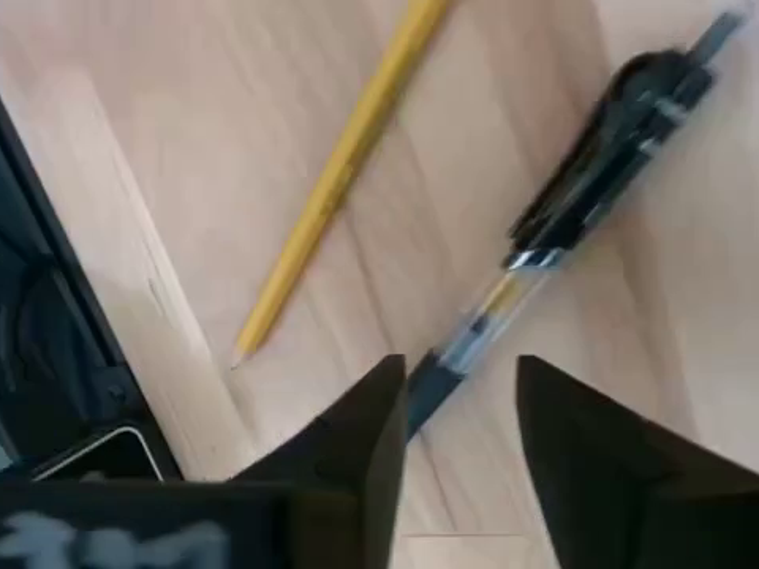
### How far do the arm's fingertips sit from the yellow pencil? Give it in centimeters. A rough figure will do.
8

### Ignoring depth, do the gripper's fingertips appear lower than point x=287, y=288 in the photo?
yes

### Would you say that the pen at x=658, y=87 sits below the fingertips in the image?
no

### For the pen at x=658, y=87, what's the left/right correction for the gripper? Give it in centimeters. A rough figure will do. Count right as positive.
4

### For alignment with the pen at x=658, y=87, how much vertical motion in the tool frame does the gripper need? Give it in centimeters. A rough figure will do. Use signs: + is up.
6

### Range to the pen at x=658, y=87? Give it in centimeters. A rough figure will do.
9

